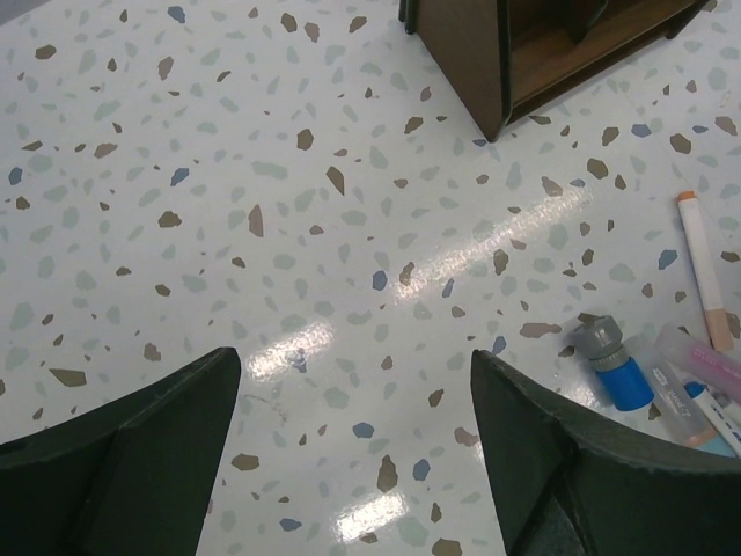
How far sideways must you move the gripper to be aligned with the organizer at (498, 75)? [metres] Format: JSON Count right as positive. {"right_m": 0.091}
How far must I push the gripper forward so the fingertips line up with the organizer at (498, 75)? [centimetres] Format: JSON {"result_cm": 22.2}
